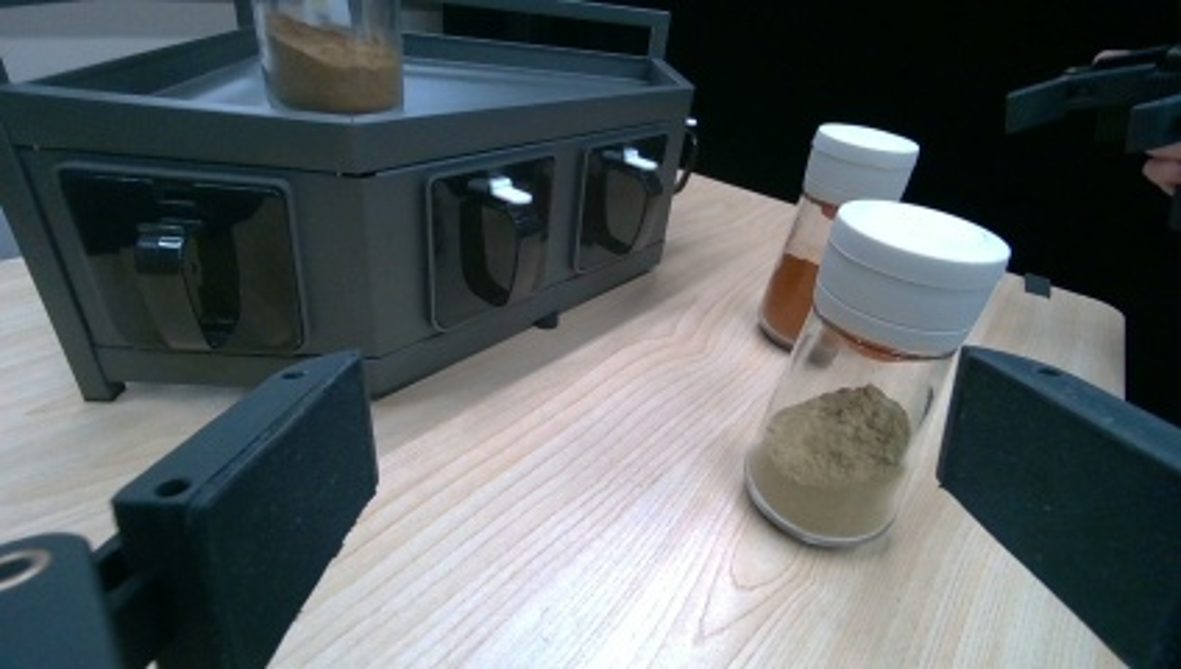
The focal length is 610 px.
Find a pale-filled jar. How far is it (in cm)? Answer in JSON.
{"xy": [330, 40], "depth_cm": 25.9}
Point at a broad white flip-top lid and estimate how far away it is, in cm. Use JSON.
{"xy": [862, 160], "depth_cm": 35.8}
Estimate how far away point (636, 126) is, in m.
0.403
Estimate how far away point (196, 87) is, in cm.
36.0
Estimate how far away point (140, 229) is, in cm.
24.9
